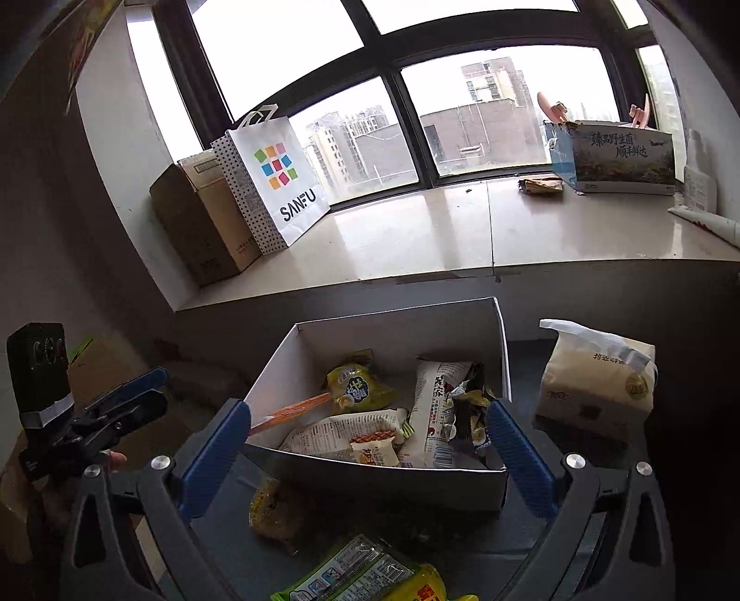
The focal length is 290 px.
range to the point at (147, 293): 797 millimeters
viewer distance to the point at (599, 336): 192 millimeters
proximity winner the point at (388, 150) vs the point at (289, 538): The point at (289, 538)
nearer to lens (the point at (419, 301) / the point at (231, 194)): The point at (419, 301)
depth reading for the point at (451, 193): 679 millimeters
